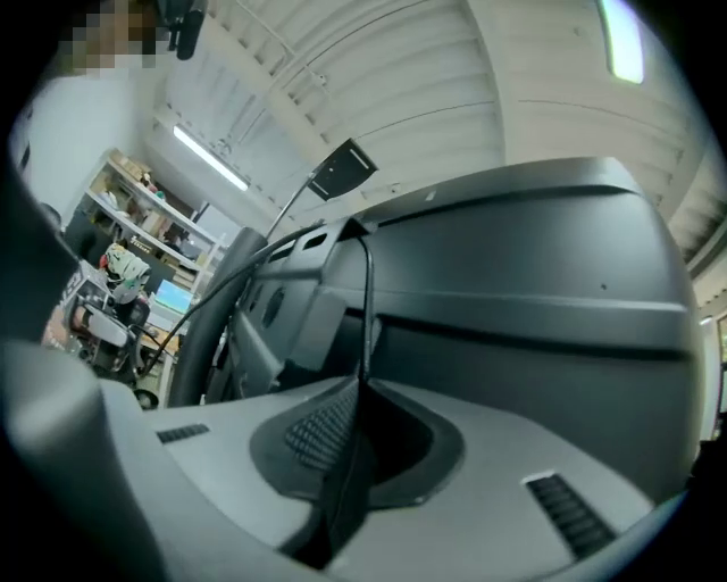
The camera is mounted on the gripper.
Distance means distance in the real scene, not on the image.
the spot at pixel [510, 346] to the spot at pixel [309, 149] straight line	1.92 m.
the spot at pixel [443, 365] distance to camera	0.10 m.
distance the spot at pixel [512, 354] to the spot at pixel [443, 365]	0.04 m.
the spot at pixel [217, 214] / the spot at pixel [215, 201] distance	0.29 m.
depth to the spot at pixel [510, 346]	0.08 m.
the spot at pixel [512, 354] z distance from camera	0.08 m.
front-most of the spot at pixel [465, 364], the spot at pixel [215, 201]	The spot at pixel [465, 364].
